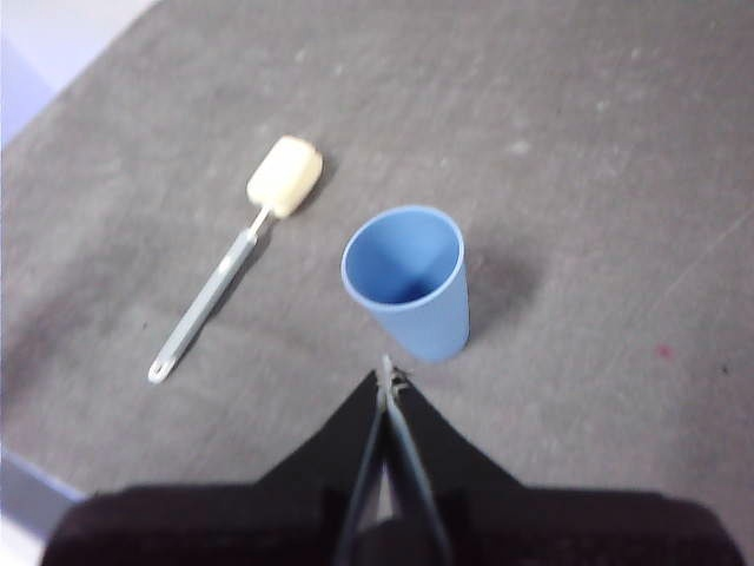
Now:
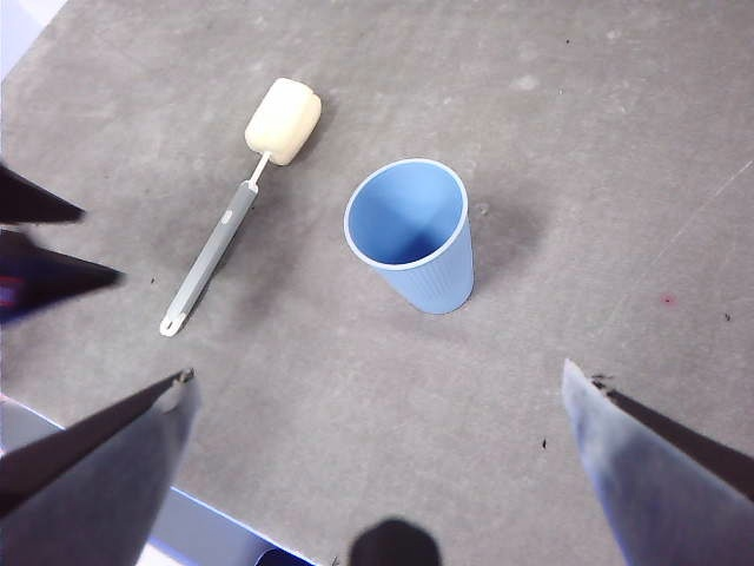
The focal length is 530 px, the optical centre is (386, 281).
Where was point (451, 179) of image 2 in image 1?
[449, 227]
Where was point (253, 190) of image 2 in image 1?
[253, 240]
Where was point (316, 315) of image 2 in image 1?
[309, 363]
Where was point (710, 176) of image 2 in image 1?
[700, 233]
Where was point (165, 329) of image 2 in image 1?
[154, 374]
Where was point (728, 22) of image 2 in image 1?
[710, 96]
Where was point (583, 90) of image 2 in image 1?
[574, 154]
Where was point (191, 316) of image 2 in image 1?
[181, 362]
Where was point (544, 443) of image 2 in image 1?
hidden
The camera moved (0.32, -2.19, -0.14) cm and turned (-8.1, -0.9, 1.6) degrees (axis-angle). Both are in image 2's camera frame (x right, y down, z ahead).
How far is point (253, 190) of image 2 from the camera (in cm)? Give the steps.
Match in image 1: (253, 240)
Lens distortion: small
Corrected for the turn = (253, 240) rotated by (8.1, 0.9, -1.6) degrees = (257, 167)
Parallax in y = 167 - 190 = -23 px
Pixels from centre = 167 - 281 = -114 px
Depth = (focal length · move down - pixels from centre · move ahead) / parallax = (530 · (-2.19) - (-114) · (-0.14)) / (-23) = (-1160.7 - 15.96) / (-23) = -1176.66 / (-23) = 51.2 cm
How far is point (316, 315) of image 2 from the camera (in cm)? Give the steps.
Match in image 1: (309, 363)
Lens distortion: small
Corrected for the turn = (309, 363) rotated by (8.1, 0.9, -1.6) degrees = (320, 289)
Parallax in y = 289 - 315 = -26 px
Pixels from centre = 289 - 281 = 8 px
Depth = (focal length · move down - pixels from centre · move ahead) / parallax = (530 · (-2.19) - 8 · (-0.14)) / (-26) = (-1160.7 - (-1.12)) / (-26) = -1159.58 / (-26) = 44.6 cm
